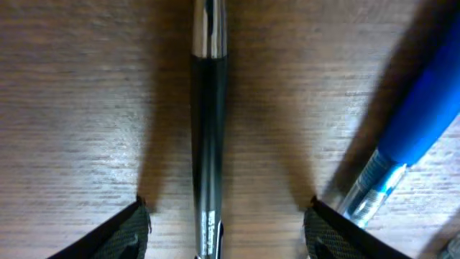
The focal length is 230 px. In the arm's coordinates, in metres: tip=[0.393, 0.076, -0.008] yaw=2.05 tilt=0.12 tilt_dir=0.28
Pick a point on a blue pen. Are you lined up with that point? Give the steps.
Blue pen: at (425, 115)
Where the gripper would land: (228, 208)
Error right in the picture: about 0.052 m
Error up in the picture: about 0.051 m
Picture right, in the arm's axes = (cos(yaw), sin(yaw)) = (cos(2.05), sin(2.05)) = (-0.461, 0.887)
Picture up, in the arm's axes = (-sin(yaw), cos(yaw)) = (-0.887, -0.461)
Move = error right * picture right + error up * picture up = 0.052 * (-0.461, 0.887) + 0.051 * (-0.887, -0.461) = (-0.069, 0.023) m
New position = tip + move = (0.393, 0.076) + (-0.069, 0.023) = (0.324, 0.099) m
Distance to move = sqrt((-0.069)^2 + 0.023^2) = 0.073 m
Lined up (within 0.02 m)? 0.073 >= 0.02, so no
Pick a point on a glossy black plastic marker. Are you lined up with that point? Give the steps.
Glossy black plastic marker: at (210, 28)
Where the gripper would land: (228, 208)
Error right in the picture: about -0.004 m
Error up in the picture: about 0.071 m
Picture right, in the arm's axes = (cos(yaw), sin(yaw)) = (cos(2.05), sin(2.05)) = (-0.461, 0.887)
Picture up, in the arm's axes = (-sin(yaw), cos(yaw)) = (-0.887, -0.461)
Move = error right * picture right + error up * picture up = -0.004 * (-0.461, 0.887) + 0.071 * (-0.887, -0.461) = (-0.061, -0.036) m
New position = tip + move = (0.393, 0.076) + (-0.061, -0.036) = (0.332, 0.040) m
Distance to move = sqrt((-0.061)^2 + (-0.036)^2) = 0.071 m
Lined up (within 0.02 m)? 0.071 >= 0.02, so no
